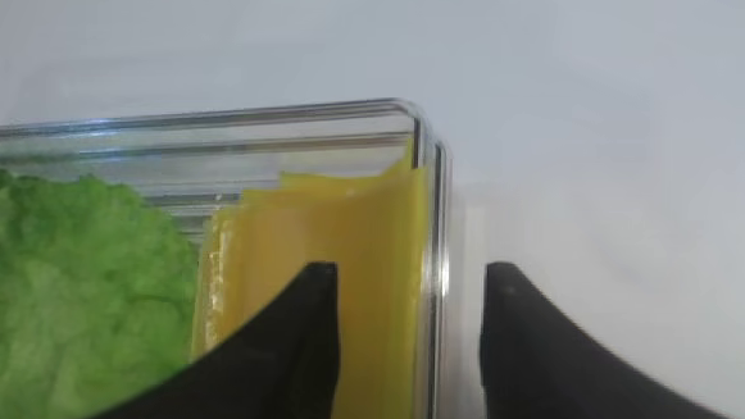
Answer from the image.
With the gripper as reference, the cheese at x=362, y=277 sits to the left.
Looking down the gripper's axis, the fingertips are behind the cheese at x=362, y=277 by 2 inches.
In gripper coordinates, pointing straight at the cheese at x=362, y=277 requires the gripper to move down.
